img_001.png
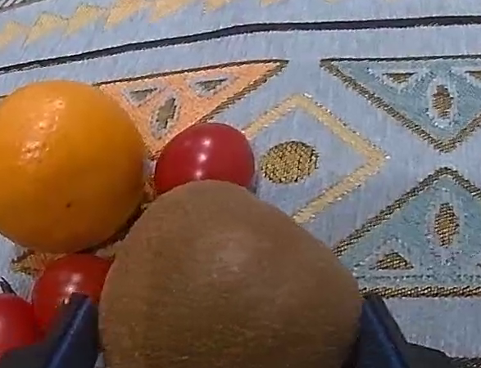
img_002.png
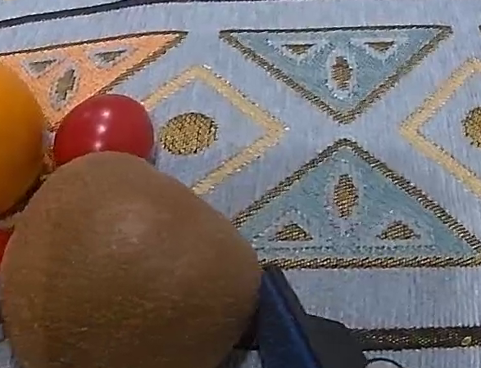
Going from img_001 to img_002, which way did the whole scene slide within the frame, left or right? left
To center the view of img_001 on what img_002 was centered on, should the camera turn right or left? right
